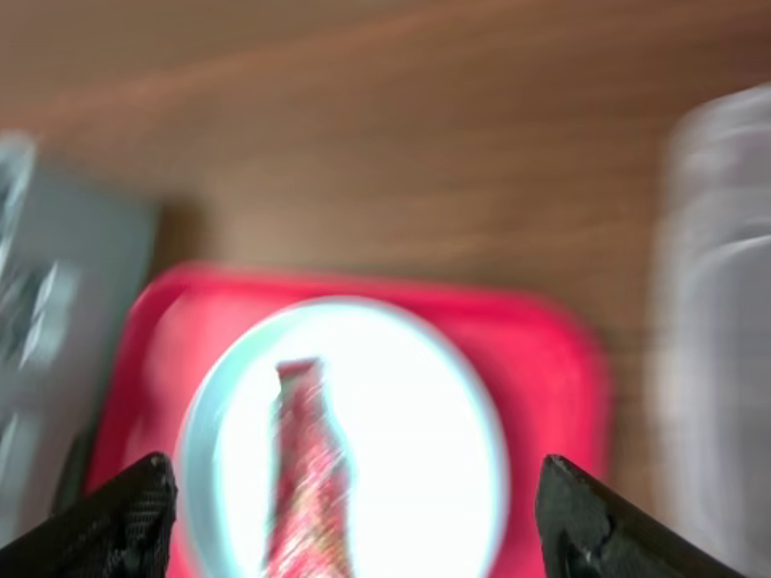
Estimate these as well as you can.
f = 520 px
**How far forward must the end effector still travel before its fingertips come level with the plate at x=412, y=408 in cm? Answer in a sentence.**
Along where the gripper points, the separation between its tips and the plate at x=412, y=408 is 15.6 centimetres.

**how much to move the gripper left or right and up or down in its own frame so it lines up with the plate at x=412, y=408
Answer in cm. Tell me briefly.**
Go 3.0 centimetres to the right and 10.4 centimetres down.

